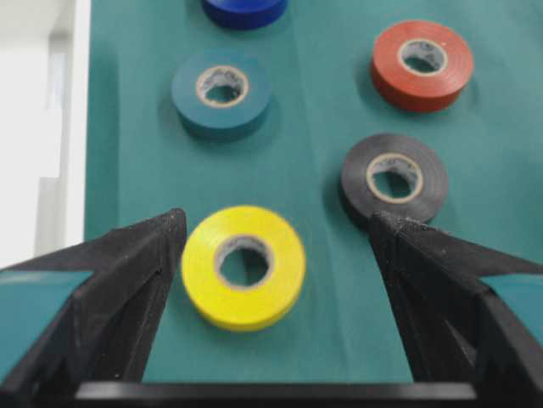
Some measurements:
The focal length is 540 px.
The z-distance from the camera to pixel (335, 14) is 0.45 m.
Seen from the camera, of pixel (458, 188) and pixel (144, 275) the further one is pixel (458, 188).
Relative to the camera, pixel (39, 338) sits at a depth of 0.09 m.
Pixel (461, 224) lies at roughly 0.36 m from the camera.
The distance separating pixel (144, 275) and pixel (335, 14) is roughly 0.37 m.
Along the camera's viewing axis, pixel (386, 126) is 0.40 m out.
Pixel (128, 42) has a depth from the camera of 0.43 m.
